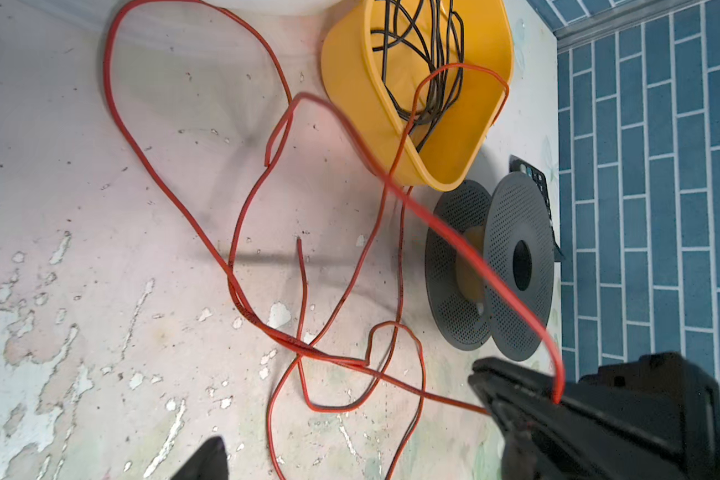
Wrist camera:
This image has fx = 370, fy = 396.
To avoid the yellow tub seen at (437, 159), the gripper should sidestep left.
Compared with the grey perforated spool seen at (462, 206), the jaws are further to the left in the image.
